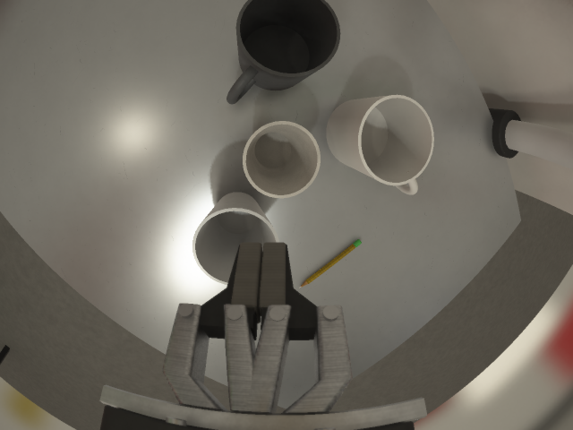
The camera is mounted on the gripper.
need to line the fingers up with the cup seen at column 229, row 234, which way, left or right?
left
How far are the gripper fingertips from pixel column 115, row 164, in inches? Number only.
11.4
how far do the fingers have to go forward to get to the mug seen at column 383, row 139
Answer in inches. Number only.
9.6
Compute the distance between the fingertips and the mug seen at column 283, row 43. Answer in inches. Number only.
10.6
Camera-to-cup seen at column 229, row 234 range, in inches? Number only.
13.0
